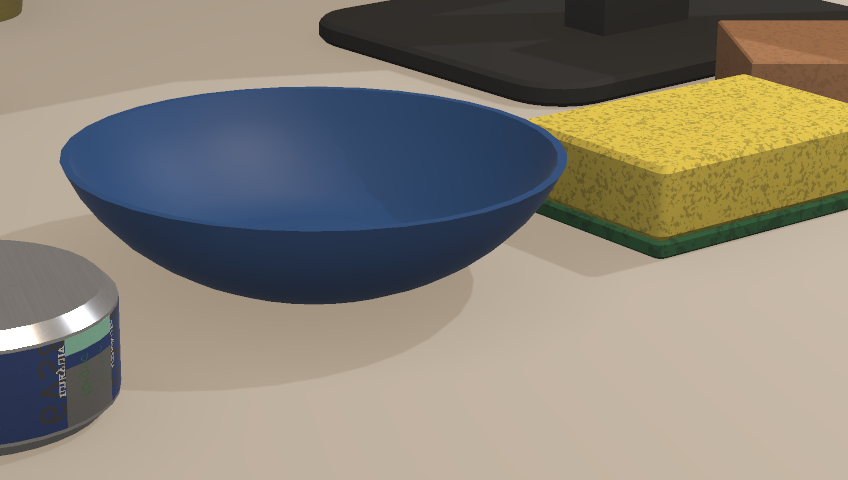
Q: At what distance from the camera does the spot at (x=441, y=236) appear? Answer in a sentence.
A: The depth is 669 mm.
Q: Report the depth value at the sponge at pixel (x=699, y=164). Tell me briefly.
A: About 751 mm from the camera.
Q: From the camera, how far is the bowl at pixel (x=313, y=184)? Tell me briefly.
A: Approximately 790 mm.
